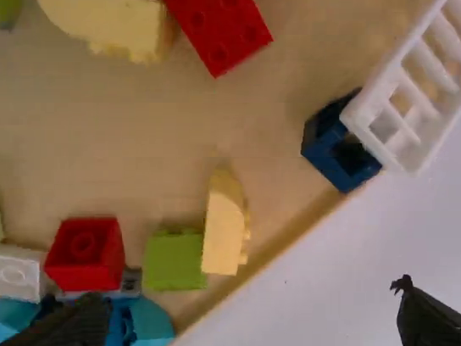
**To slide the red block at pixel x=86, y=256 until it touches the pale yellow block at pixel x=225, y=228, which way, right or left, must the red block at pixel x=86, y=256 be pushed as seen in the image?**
Right.

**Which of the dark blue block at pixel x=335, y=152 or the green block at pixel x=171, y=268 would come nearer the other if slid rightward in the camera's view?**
The green block.

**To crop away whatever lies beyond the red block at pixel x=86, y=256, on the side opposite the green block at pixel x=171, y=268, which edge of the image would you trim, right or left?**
Left.

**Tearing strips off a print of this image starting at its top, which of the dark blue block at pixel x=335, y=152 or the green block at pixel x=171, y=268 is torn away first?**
The dark blue block.

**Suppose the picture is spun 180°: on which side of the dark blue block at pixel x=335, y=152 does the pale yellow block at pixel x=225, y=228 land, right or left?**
Right.

